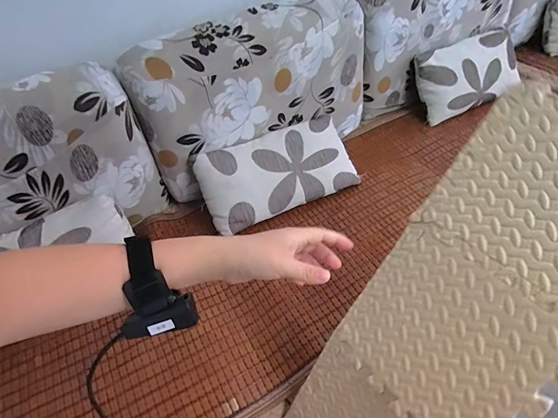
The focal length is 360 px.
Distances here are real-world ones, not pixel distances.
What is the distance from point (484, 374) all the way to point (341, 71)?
3.034 ft

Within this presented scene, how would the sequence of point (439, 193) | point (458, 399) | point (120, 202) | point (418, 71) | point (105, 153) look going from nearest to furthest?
point (458, 399) → point (439, 193) → point (105, 153) → point (120, 202) → point (418, 71)

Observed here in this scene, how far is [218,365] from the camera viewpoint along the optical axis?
2.834 feet

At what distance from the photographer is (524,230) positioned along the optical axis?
576 mm

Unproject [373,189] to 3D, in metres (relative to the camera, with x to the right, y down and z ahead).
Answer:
(0.309, -0.065, 1.187)

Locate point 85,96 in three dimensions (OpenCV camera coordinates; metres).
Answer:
(-0.449, -0.263, 0.845)

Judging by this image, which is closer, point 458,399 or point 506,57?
point 458,399

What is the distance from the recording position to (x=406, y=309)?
66.5 centimetres

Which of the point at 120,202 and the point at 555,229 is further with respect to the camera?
the point at 120,202

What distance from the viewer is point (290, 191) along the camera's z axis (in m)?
1.13

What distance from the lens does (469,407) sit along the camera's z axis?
57.0cm

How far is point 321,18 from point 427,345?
0.92 m

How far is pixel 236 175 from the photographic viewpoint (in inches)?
41.65

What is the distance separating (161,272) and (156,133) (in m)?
0.74

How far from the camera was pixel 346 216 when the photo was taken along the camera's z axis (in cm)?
112.6

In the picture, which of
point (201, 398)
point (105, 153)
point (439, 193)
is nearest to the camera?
point (439, 193)

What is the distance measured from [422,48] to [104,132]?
43.92 inches

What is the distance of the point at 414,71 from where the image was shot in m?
1.36

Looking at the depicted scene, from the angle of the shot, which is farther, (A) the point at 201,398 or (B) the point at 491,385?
(A) the point at 201,398

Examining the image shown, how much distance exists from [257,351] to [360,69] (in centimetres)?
92.3

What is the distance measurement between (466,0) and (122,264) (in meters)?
1.53

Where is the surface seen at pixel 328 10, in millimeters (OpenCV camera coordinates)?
(146, -588, 1079)

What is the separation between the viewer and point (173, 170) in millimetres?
1058
